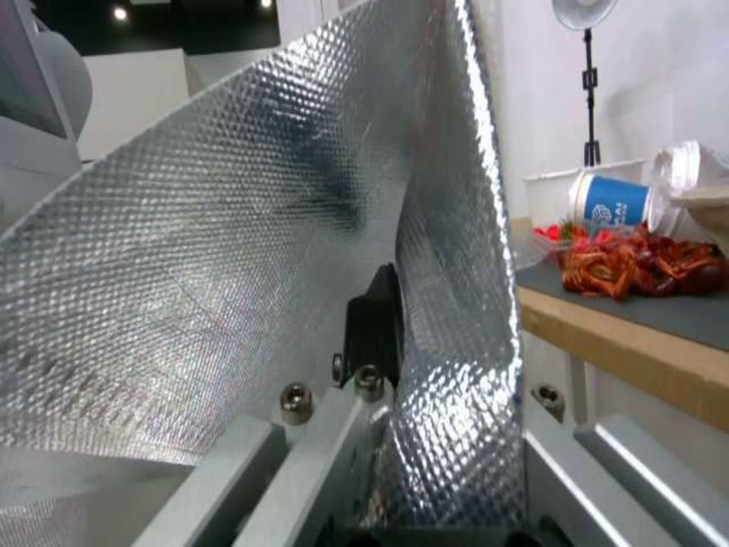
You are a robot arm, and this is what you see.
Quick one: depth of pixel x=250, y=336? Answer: I'd say 5.8 inches.
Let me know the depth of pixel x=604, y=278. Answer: 13.7 inches from the camera.
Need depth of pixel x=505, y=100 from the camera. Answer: Around 56.1 inches.
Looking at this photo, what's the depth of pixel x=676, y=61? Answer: Roughly 32.1 inches.
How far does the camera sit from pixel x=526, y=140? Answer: The depth is 52.8 inches.
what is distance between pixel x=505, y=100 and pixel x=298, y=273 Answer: 58.4 inches
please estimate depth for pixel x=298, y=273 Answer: Pixel x=298, y=273 sits about 5.8 inches away.
